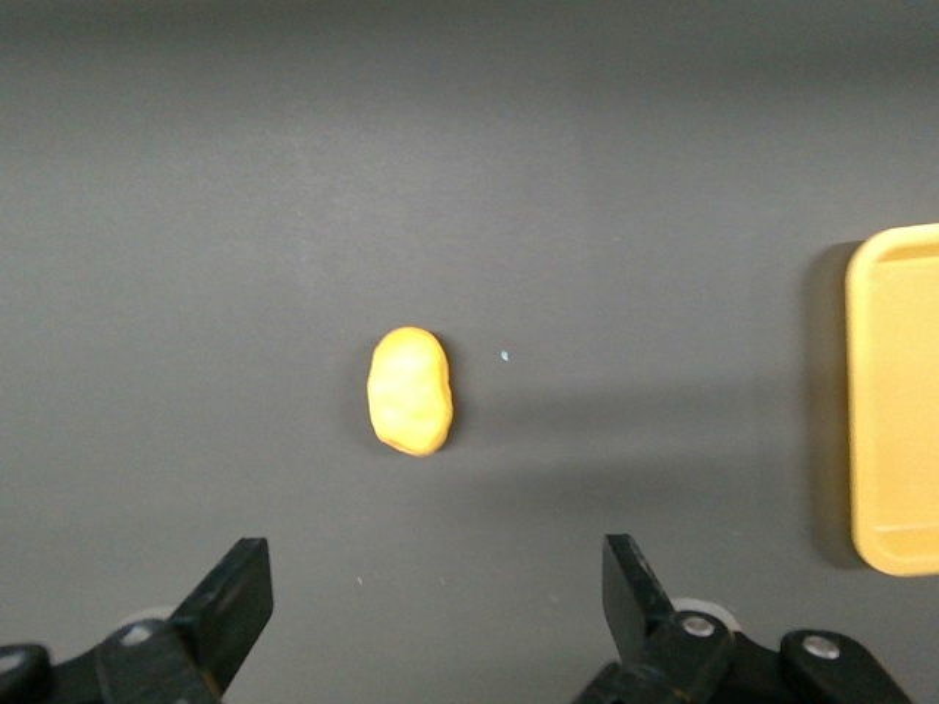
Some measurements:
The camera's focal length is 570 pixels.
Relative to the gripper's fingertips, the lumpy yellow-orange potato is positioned 4cm left, 3cm up and 24cm forward.
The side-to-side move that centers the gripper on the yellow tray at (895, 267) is 33cm right.
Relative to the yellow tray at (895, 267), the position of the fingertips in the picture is lower.
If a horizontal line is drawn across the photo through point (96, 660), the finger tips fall above it.
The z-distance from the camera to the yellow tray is 43cm.
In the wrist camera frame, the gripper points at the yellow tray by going up.
